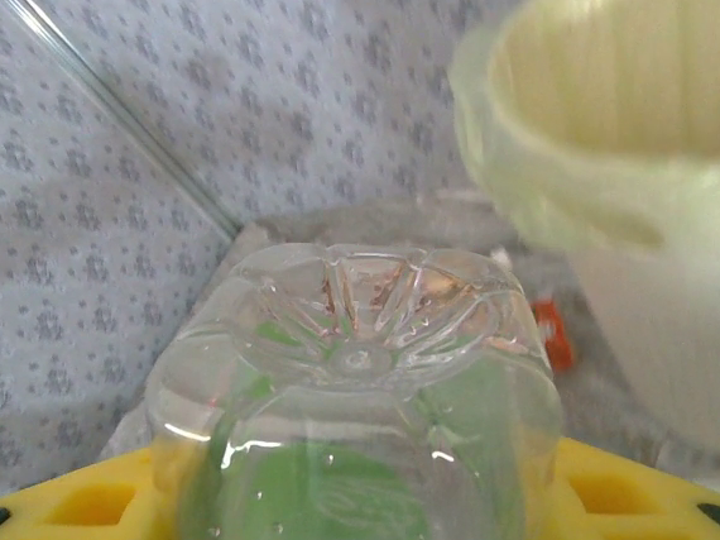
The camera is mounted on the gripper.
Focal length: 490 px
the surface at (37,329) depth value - 28.6 inches
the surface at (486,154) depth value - 10.0 inches
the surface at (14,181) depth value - 27.8 inches
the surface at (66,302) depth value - 30.0 inches
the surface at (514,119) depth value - 9.6 inches
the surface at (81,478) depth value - 2.8 inches
